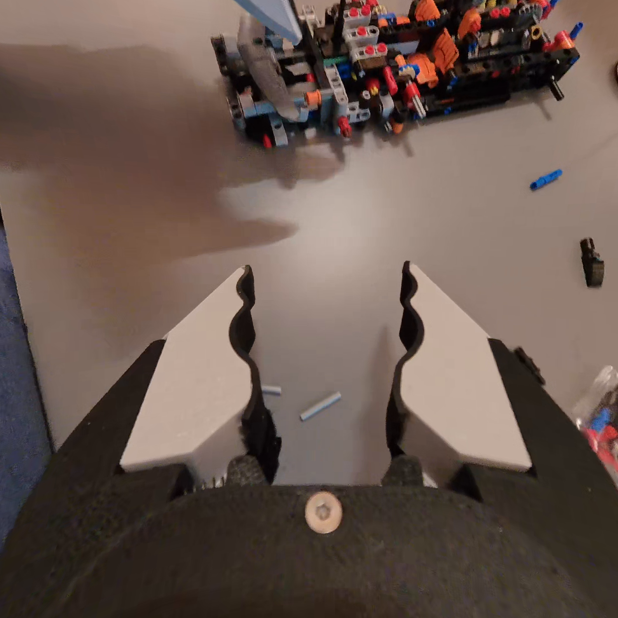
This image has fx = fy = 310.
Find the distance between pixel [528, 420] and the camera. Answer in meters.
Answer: 0.066 m
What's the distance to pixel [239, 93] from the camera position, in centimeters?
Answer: 21.0 cm
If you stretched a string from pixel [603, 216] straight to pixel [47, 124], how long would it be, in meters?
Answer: 0.375 m
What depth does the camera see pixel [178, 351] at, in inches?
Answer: 3.4 in
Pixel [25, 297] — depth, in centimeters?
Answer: 18.3 cm
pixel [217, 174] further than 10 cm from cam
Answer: yes
